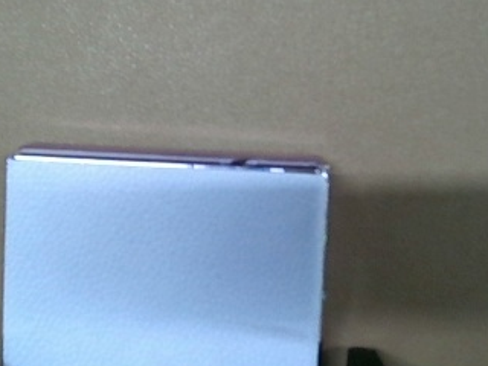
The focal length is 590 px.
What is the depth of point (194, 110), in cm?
15.0
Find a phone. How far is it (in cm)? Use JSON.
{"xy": [162, 304], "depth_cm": 13.6}
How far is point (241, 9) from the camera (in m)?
0.148
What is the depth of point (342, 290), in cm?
14.6
